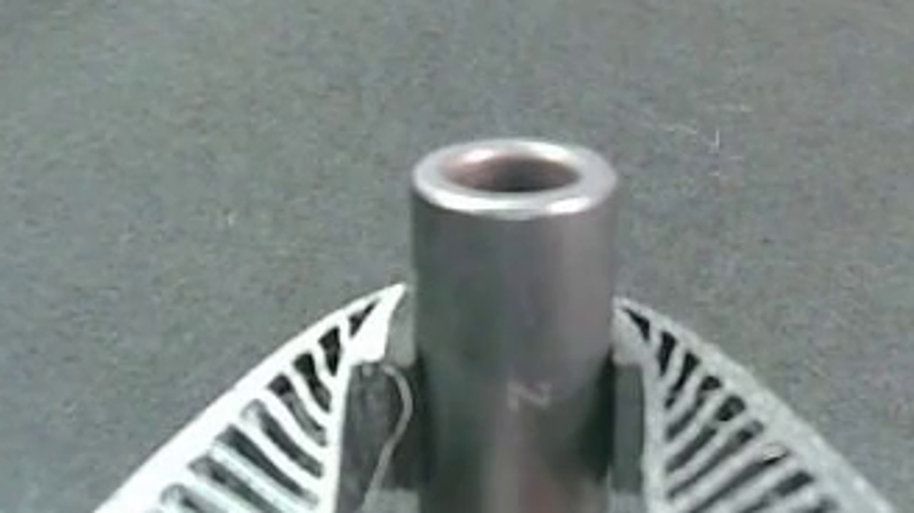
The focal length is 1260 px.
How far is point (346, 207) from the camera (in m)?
0.312
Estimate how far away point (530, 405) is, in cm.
11.7
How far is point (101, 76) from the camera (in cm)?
32.8
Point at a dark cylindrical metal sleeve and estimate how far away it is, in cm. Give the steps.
Location: (514, 341)
Edge pixels: (416, 347), (608, 347)
Apparent size = 608 - 416 = 192 px
Physical size ≈ 1.8 cm
Distance from the camera = focal length · physical size / apparent size = 1260 · 1.8 / 192 = 11.8 cm
